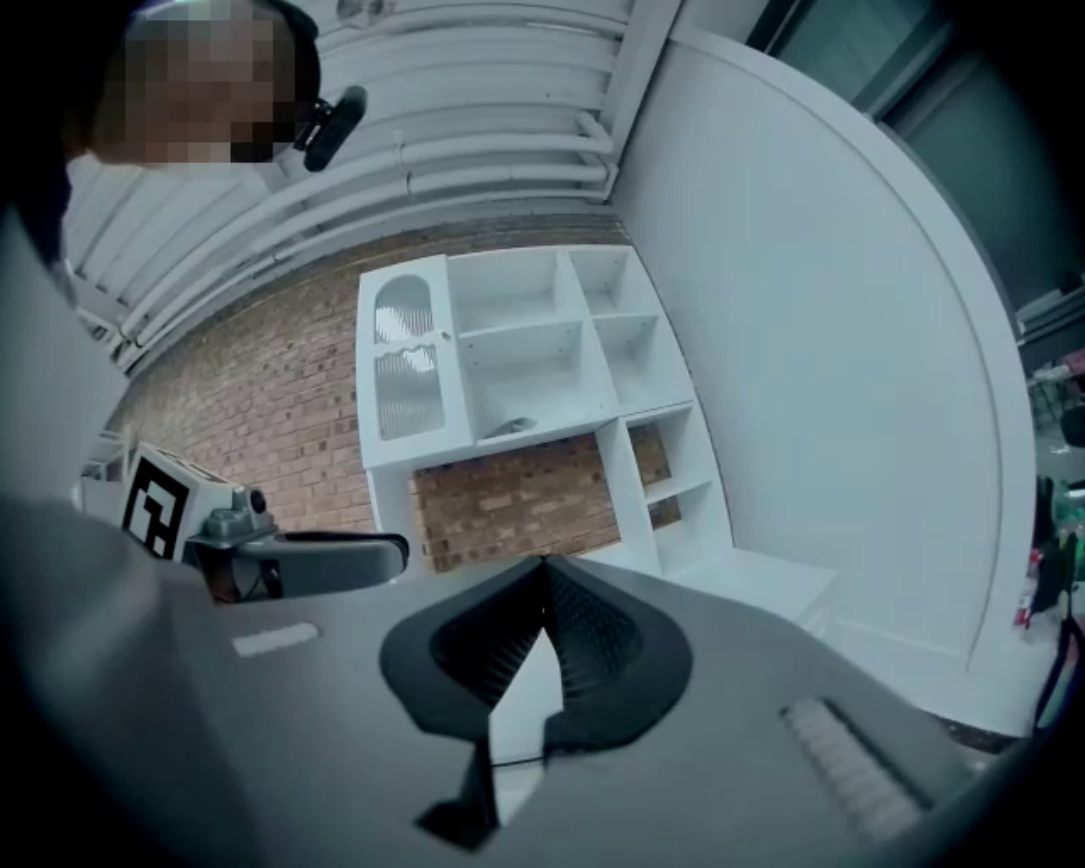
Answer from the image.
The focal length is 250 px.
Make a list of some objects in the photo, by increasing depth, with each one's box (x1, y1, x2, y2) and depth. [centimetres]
1. white shelf cabinet: [597, 402, 734, 580]; 78.4 cm
2. white shelf cabinet: [358, 246, 693, 468]; 79.2 cm

